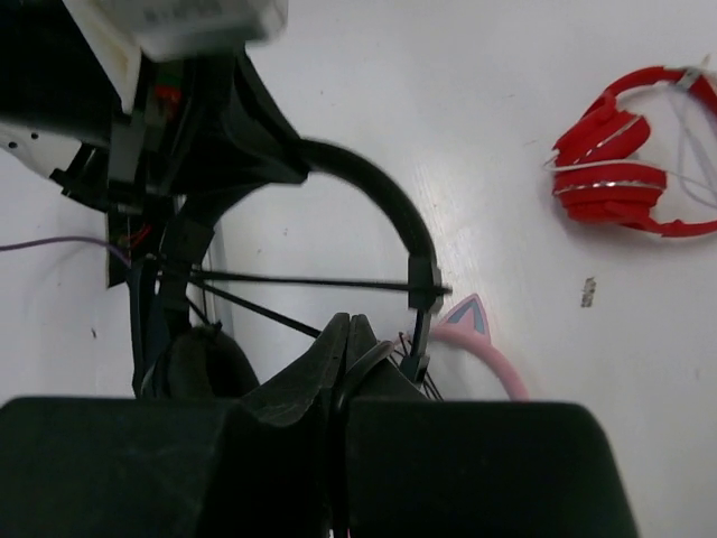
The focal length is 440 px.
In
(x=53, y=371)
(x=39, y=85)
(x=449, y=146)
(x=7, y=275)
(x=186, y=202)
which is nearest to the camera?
(x=39, y=85)

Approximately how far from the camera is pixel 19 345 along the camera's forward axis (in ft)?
1.907

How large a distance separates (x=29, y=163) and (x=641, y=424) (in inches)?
24.90

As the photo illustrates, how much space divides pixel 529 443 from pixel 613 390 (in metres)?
0.448

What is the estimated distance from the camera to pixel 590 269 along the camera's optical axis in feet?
1.438

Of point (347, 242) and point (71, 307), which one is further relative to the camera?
point (71, 307)

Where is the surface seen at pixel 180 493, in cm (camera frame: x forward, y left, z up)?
(2.9, 1.3, -1.5)

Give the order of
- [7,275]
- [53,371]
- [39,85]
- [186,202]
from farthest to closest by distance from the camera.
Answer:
[7,275] > [53,371] > [186,202] > [39,85]

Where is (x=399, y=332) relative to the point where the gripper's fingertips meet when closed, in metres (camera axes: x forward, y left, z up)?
(0.318, -0.039, -0.051)

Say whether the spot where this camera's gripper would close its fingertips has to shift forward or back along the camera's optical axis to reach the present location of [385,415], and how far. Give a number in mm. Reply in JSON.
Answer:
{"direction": "back", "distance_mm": 116}

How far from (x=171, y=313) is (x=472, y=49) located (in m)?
0.466

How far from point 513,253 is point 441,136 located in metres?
0.161

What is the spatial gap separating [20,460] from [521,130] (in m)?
0.525

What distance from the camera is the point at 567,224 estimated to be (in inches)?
17.87

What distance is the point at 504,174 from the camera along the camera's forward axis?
0.482 m

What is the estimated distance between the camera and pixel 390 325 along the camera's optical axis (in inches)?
18.59

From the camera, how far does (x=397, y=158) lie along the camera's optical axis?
1.697 feet

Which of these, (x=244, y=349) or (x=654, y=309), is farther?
(x=244, y=349)

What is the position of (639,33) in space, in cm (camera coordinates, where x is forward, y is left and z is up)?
(48.3, -30.1, 25.9)

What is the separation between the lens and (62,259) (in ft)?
1.961

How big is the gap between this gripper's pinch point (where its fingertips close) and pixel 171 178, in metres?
0.121

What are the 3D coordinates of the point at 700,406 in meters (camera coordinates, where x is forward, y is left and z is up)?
(0.390, -0.298, -0.126)

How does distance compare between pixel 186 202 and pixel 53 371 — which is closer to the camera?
pixel 186 202

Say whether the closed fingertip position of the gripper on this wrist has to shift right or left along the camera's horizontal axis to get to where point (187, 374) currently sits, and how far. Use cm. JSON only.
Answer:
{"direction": "left", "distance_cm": 8.4}

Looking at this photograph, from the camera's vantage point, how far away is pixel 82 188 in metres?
0.450

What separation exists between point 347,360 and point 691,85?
0.523m

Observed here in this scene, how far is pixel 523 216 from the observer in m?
0.466
